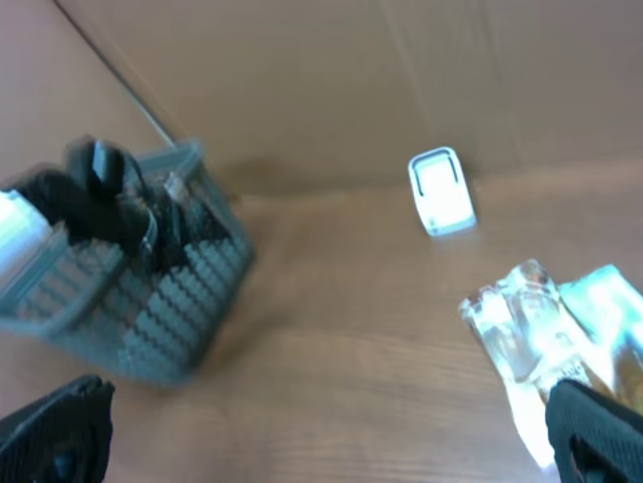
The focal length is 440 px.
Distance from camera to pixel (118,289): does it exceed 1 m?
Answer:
no
